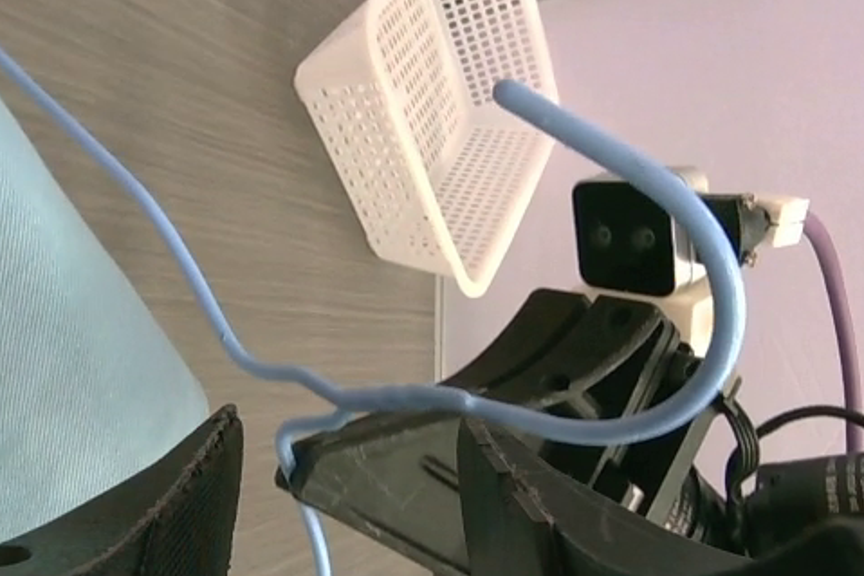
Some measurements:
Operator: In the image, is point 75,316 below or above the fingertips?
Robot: above
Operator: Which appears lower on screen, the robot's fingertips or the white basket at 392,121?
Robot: the robot's fingertips
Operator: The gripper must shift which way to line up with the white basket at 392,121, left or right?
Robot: right
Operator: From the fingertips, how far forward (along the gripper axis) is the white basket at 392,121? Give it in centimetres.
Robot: ~37.6 cm
